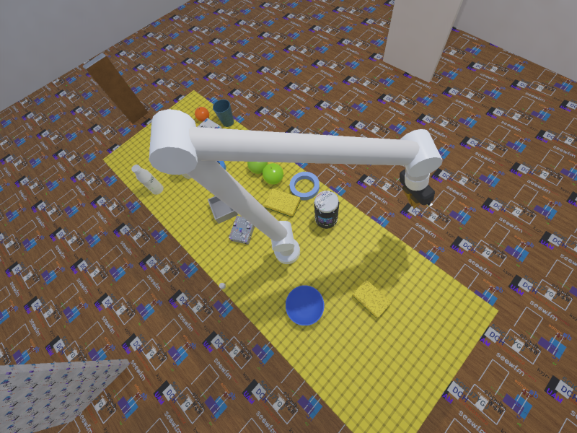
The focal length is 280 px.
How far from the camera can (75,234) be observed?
219.8cm

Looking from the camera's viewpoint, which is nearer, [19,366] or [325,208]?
[325,208]

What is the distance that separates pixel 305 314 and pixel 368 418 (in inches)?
12.34

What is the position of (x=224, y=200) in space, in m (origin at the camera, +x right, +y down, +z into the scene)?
(-0.127, -0.031, 0.566)

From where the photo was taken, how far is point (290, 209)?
1.020 m

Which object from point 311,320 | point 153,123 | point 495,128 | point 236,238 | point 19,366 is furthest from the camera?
point 495,128

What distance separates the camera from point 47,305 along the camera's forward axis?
1979 millimetres

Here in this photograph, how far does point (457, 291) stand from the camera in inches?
34.17

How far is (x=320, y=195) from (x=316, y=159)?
16.06 inches

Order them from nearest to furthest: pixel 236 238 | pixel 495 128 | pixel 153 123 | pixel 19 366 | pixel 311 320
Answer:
pixel 153 123 < pixel 311 320 < pixel 236 238 < pixel 19 366 < pixel 495 128

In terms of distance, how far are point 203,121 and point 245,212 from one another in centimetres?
82.7

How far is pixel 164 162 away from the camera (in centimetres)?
41.9

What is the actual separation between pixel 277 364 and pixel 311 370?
0.945 m

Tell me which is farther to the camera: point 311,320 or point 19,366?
point 19,366

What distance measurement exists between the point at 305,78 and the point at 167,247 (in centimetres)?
191.3

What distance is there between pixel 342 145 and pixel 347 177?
5.507 ft

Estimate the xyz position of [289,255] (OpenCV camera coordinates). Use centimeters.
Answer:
(0.4, 13.0, 94.0)

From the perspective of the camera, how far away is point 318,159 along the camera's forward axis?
1.645 ft

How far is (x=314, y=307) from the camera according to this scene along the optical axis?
89.2 centimetres

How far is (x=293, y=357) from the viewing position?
0.843 metres

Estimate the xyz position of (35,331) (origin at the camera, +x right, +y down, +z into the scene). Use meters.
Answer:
(-1.701, 0.774, 1.910)

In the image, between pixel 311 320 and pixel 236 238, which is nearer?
pixel 311 320

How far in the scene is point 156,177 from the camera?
118.6 cm
